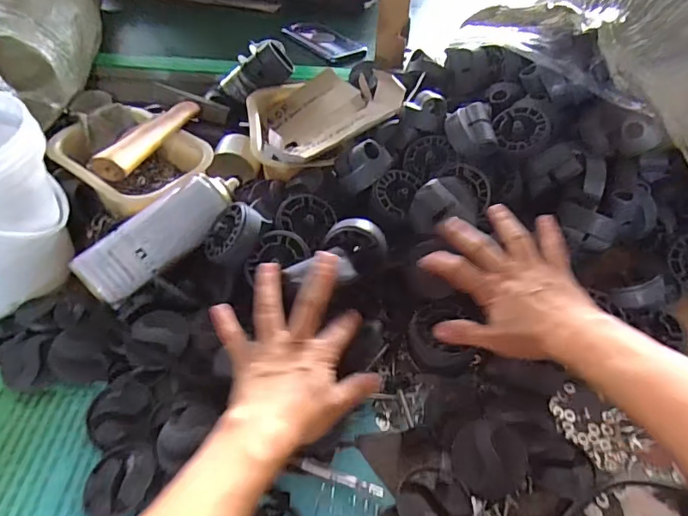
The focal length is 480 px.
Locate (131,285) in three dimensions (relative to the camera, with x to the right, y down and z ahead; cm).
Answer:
(-20.7, 2.6, 46.8)

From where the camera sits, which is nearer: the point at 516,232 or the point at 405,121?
the point at 516,232

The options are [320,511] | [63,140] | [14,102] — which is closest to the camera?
[320,511]

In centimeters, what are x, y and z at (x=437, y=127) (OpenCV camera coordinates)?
(11.2, -15.5, 57.0)

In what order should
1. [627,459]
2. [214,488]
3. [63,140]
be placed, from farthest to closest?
[63,140] → [627,459] → [214,488]

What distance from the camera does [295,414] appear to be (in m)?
0.337

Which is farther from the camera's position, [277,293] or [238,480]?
[277,293]

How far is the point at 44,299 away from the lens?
48.8cm

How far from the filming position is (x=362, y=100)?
64.4 cm

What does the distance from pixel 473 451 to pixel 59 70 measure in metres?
0.663

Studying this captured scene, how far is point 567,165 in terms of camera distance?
1.768 ft

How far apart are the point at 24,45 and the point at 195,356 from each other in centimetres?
47.3

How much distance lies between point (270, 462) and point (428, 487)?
14.0 centimetres

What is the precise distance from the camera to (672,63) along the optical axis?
51.3 centimetres

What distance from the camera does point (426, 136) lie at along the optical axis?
0.571 metres

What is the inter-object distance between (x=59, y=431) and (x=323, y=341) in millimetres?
241

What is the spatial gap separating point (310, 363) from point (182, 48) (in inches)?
28.89

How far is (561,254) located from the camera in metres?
0.432

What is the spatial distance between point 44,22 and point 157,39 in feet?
0.765

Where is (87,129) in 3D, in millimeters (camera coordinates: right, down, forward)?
(-331, -167, 621)

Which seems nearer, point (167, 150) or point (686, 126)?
point (686, 126)

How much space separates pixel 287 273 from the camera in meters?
0.436

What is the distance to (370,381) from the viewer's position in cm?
41.4
